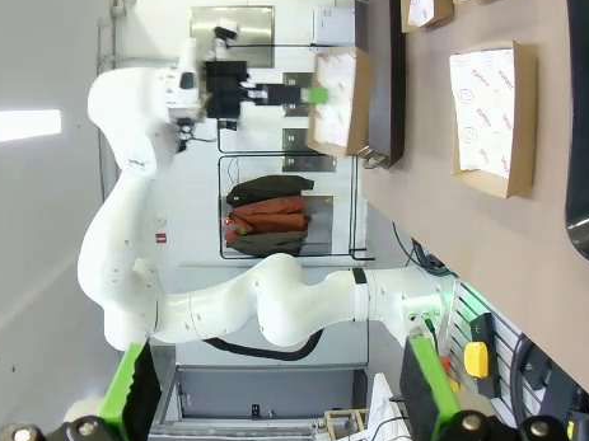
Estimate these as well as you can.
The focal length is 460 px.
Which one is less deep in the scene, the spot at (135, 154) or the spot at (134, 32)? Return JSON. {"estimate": "spot at (135, 154)"}
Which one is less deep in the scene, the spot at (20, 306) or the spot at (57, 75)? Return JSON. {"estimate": "spot at (20, 306)"}
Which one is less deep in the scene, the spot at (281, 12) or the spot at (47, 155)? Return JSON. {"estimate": "spot at (47, 155)"}
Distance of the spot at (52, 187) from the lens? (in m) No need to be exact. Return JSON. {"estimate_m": 3.1}
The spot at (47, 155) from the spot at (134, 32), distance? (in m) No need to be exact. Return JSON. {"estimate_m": 1.9}
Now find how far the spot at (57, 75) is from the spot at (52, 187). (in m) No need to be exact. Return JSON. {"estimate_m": 0.9}
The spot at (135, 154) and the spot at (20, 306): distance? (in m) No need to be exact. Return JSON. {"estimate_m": 2.6}
